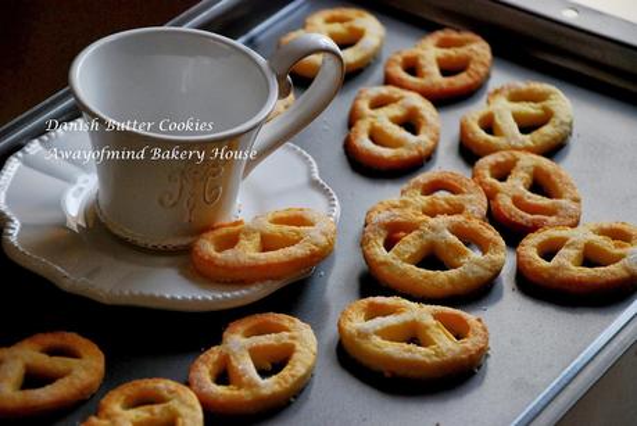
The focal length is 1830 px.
The length of the teacup handle is about 2.5 inches.
The teacup handle is roughly 1.1 inches across.
From one end to the other, the pretzel-shaped cookie at pixel [412, 337] is roughly 2.2 inches.
